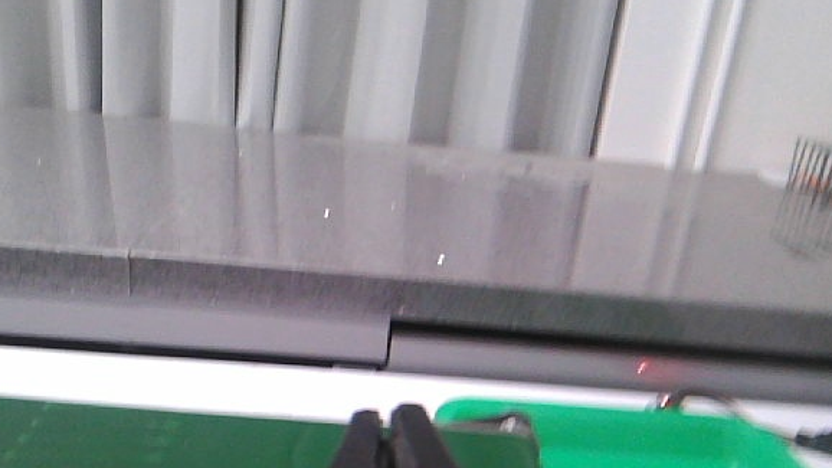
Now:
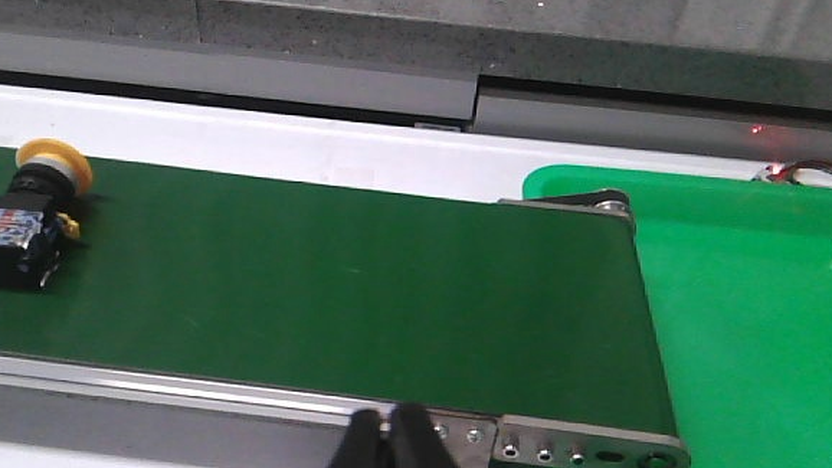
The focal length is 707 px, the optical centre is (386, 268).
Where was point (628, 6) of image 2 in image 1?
[516, 261]
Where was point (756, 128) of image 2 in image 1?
[643, 363]
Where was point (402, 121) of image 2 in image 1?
[321, 362]
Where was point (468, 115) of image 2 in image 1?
[383, 356]
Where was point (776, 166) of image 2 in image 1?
[665, 395]
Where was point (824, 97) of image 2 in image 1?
[693, 333]
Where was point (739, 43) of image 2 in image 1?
[612, 289]
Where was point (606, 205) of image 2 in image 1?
[510, 426]
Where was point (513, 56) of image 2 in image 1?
[419, 302]
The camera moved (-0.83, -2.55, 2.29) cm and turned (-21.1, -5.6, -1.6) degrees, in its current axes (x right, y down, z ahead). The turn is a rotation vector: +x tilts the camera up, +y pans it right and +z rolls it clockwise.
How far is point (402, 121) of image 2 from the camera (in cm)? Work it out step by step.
In image 1: (321, 362)
Lens distortion: small
With the camera's turn undone = (321, 362) rotated by (21.1, 5.6, 1.6) degrees = (392, 97)
Shift in y = 97 - 121 = -24 px
Pixels from centre = 97 - 268 = -171 px
Depth = (focal length · move down - pixels from centre · move ahead) / shift = (707 · (-2.55) - (-171) · 2.29) / (-24) = (-1802.85 - (-391.59)) / (-24) = -1411.26 / (-24) = 58.8 cm
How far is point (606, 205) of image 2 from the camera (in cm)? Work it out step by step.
In image 1: (510, 426)
Lens distortion: small
With the camera's turn undone = (510, 426) rotated by (21.1, 5.6, 1.6) degrees = (580, 167)
Shift in y = 167 - 205 = -38 px
Pixels from centre = 167 - 268 = -101 px
Depth = (focal length · move down - pixels from centre · move ahead) / shift = (707 · (-2.55) - (-101) · 2.29) / (-38) = (-1802.85 - (-231.29)) / (-38) = -1571.56 / (-38) = 41.4 cm
